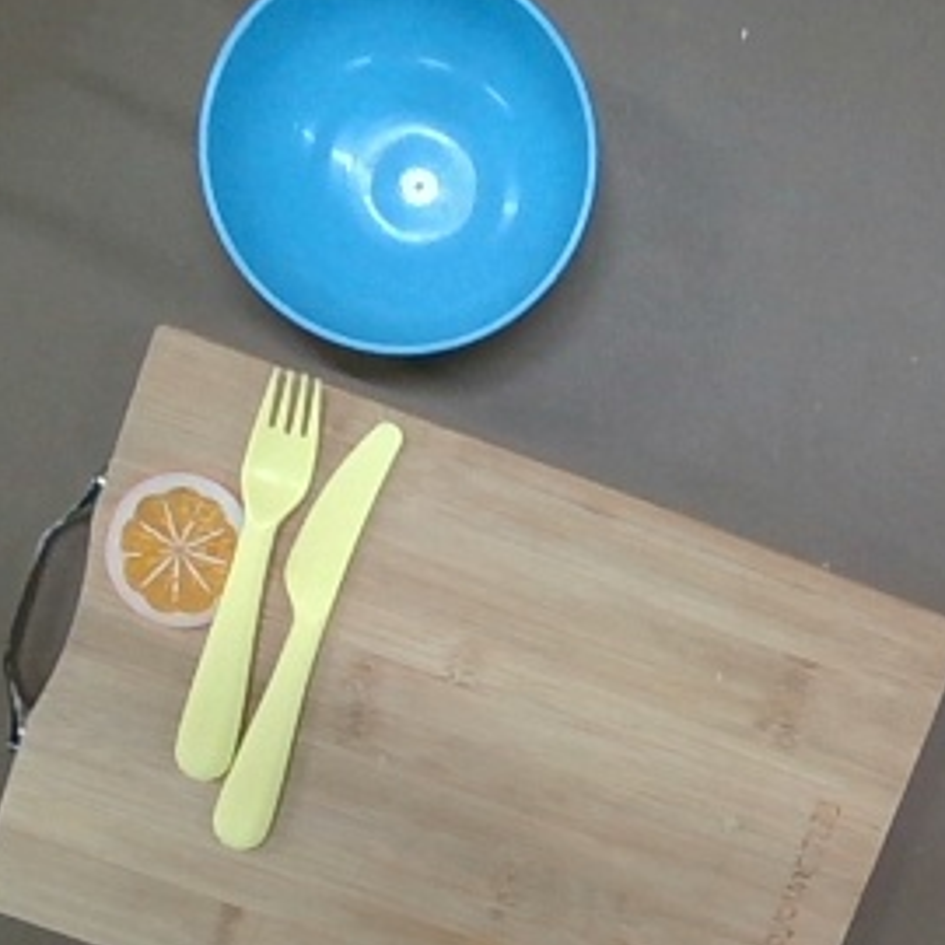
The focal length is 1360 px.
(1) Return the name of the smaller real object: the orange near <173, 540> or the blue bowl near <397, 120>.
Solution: The orange.
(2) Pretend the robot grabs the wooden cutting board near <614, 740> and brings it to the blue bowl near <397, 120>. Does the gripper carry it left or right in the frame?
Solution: Left.
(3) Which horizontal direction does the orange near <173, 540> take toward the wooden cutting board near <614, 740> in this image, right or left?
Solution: Right.
